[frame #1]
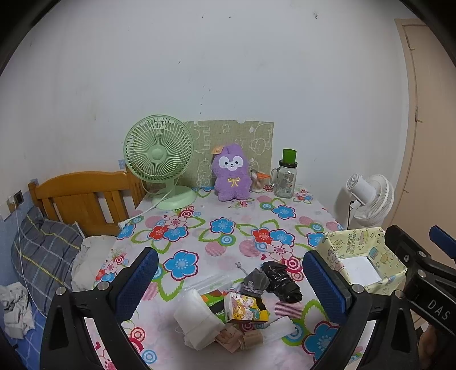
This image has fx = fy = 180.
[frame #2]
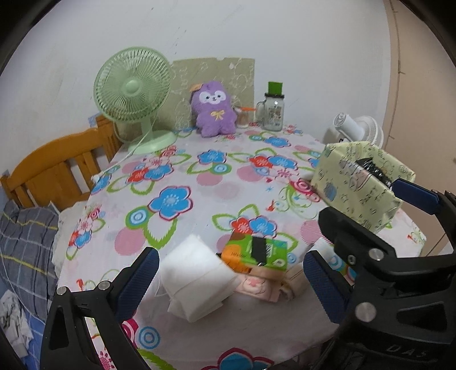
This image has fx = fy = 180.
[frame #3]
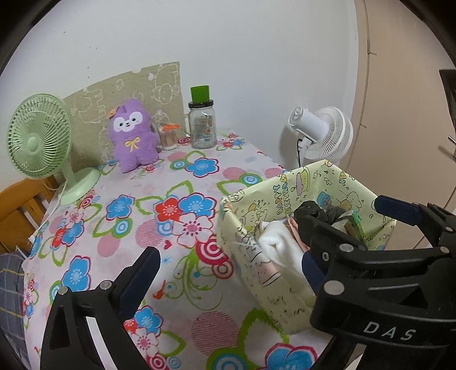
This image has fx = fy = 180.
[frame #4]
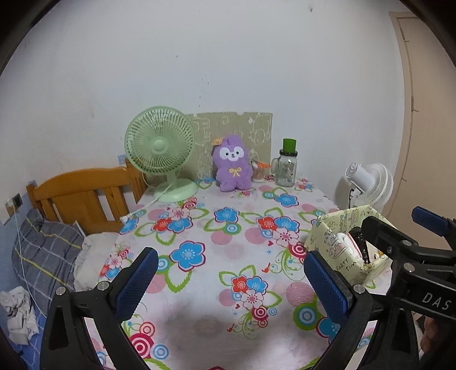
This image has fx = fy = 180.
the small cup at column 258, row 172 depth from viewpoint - 70.3 cm.
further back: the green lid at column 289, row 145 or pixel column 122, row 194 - Pixel column 122, row 194.
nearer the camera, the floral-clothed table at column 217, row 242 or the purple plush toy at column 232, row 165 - The floral-clothed table.
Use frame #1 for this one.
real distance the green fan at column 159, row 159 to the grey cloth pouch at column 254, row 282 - 40.2 cm.
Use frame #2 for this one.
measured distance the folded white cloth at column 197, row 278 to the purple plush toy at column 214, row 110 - 51.3 cm.
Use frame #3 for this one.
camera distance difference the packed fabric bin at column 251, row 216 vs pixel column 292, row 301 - 10.7 cm.
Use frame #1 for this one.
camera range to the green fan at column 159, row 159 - 46.9 cm.
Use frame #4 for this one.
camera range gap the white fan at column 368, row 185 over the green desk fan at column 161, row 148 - 22.5 cm.
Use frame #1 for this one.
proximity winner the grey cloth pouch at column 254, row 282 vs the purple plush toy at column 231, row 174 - The grey cloth pouch.
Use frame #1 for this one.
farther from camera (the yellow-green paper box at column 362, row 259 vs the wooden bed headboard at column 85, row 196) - The wooden bed headboard.
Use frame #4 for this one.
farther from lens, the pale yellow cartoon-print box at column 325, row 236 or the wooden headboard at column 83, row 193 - The wooden headboard.
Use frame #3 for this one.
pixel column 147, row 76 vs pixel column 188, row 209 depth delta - 9.1 cm.
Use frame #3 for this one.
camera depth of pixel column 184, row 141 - 57.0 cm.
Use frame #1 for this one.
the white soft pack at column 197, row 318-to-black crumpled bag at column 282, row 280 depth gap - 8.5 cm.
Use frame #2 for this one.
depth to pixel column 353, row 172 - 21.6 cm.
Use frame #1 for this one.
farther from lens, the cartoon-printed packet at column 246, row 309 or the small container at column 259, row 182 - The small container.
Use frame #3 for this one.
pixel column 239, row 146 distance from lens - 51.5 cm.
